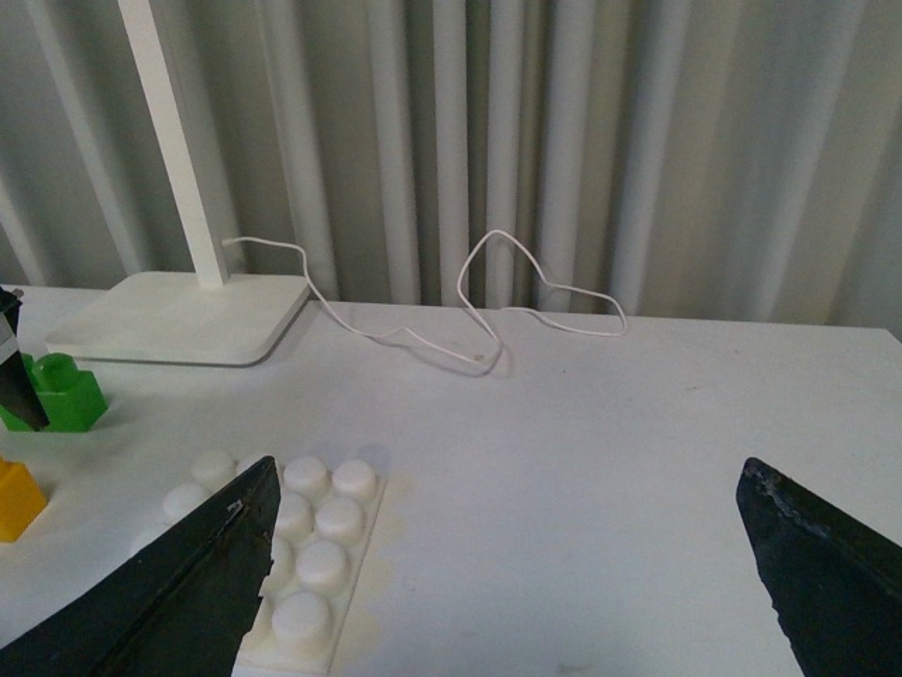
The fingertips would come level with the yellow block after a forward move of 7 in.
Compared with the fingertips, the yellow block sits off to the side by 11 in left.
